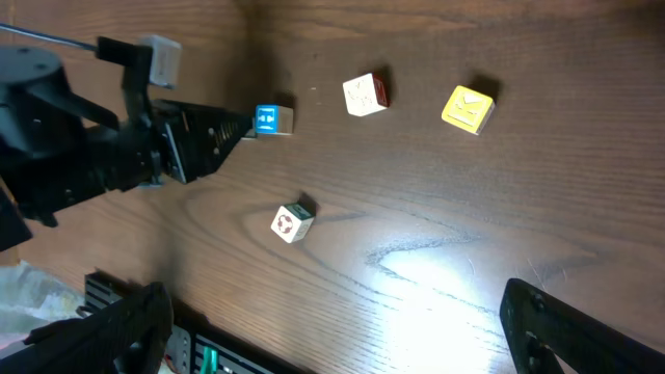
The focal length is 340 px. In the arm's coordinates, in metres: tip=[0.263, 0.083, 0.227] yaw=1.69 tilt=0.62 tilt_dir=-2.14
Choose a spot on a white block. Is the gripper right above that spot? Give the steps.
White block: pixel (366, 97)
Spot straight below the gripper: (458, 213)
Error right in the picture ≈ -0.078 m
Error up in the picture ≈ 0.105 m
Picture right, in the arm's axes = (cos(yaw), sin(yaw)) = (cos(1.69), sin(1.69)) = (-0.119, 0.993)
Picture up, in the arm's axes = (-sin(yaw), cos(yaw)) = (-0.993, -0.119)
Move = error right × picture right + error up × picture up = -0.078 × (-0.119, 0.993) + 0.105 × (-0.993, -0.119) = (-0.095, -0.090) m
New position = tip + move = (0.263, 0.083) + (-0.095, -0.090) = (0.168, -0.007) m
Length of the move = √((-0.095)² + (-0.090)²) = 0.131 m
Lined up (within 0.02 m)? 0.131 ≥ 0.02, so no
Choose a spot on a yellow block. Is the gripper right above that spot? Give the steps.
Yellow block: pixel (470, 107)
Spot straight below the gripper: (458, 213)
Error right in the picture ≈ 0.012 m
Error up in the picture ≈ 0.089 m
Picture right, in the arm's axes = (cos(yaw), sin(yaw)) = (cos(1.69), sin(1.69)) = (-0.119, 0.993)
Picture up, in the arm's axes = (-sin(yaw), cos(yaw)) = (-0.993, -0.119)
Move = error right × picture right + error up × picture up = 0.012 × (-0.119, 0.993) + 0.089 × (-0.993, -0.119) = (-0.090, 0.001) m
New position = tip + move = (0.263, 0.083) + (-0.090, 0.001) = (0.173, 0.084) m
Length of the move = √((-0.090)² + 0.001²) = 0.090 m
Lined up (within 0.02 m)? 0.090 ≥ 0.02, so no
